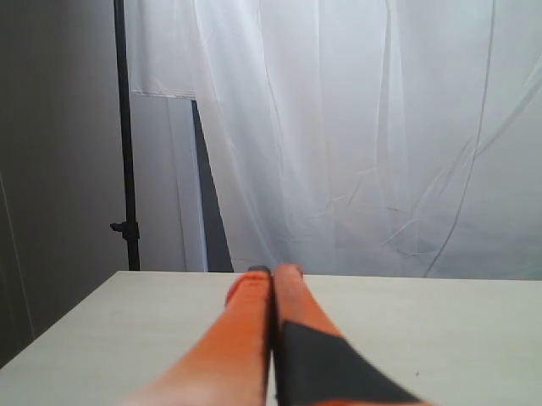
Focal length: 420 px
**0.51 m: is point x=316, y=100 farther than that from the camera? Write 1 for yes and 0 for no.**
1

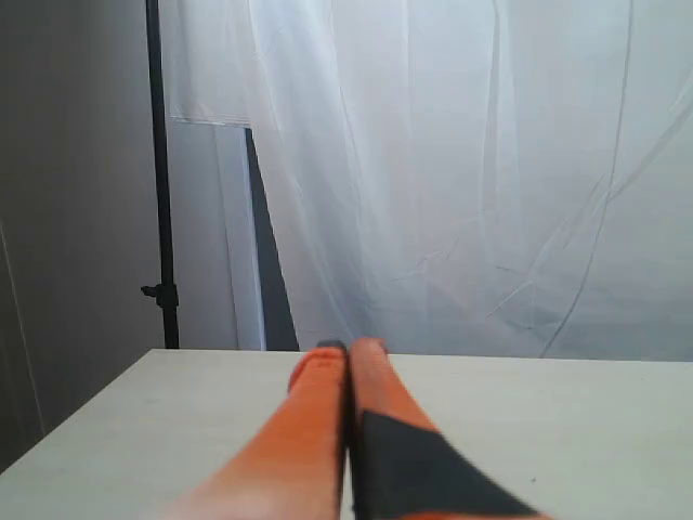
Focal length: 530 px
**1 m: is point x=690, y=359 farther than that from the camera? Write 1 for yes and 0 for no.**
0

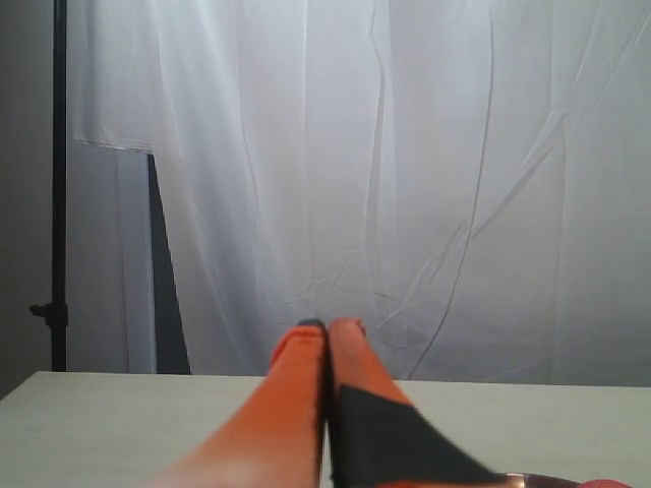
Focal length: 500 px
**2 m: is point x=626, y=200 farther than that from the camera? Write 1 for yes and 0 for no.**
0

